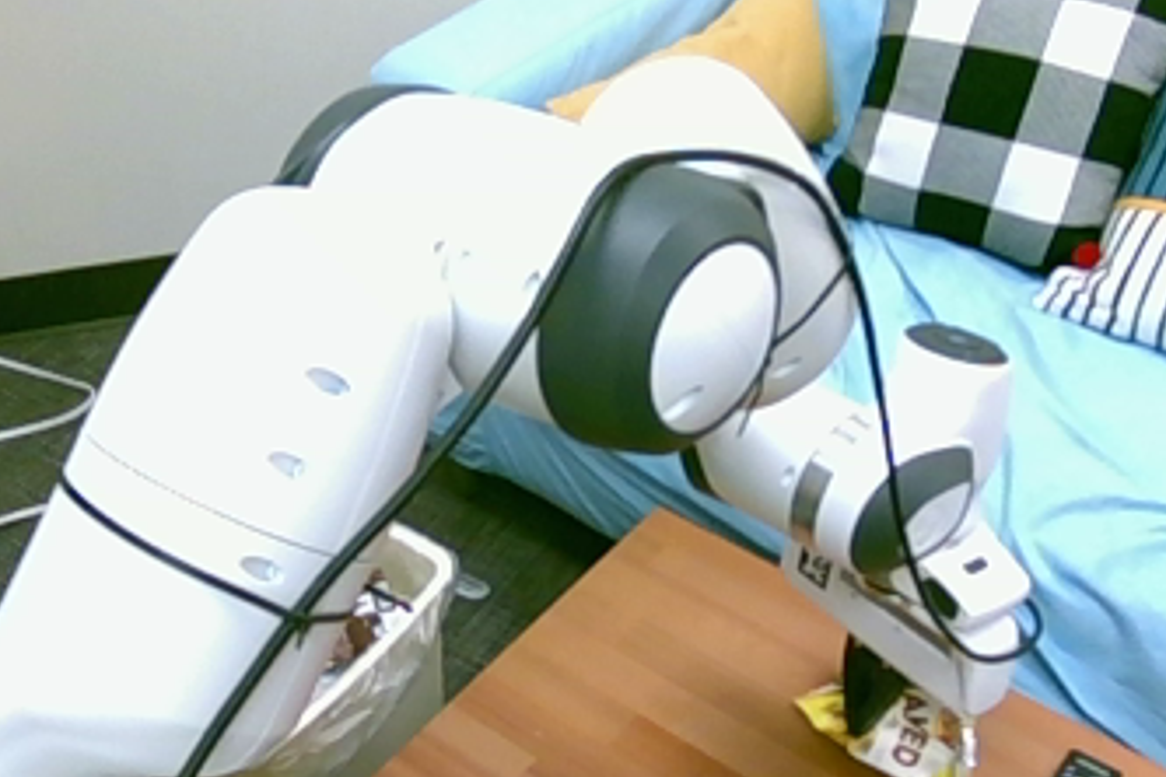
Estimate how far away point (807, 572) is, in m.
1.047
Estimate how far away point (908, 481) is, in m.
0.808
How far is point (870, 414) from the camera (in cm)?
83.5
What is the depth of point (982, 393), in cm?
84.6
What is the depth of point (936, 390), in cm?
83.6
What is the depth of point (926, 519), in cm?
82.6
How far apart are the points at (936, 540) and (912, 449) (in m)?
0.068
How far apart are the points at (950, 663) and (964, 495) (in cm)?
14.7
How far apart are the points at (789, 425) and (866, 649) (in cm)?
24.9
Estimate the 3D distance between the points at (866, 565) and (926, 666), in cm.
16.3
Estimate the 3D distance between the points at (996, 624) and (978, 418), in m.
0.151
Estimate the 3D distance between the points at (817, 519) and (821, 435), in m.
0.051
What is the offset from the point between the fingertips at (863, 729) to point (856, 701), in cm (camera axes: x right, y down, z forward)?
-1.0, -2.4, -2.0
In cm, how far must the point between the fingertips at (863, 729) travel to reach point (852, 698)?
3.4
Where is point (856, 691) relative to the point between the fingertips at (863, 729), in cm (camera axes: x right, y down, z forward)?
-1.1, -3.2, -2.4
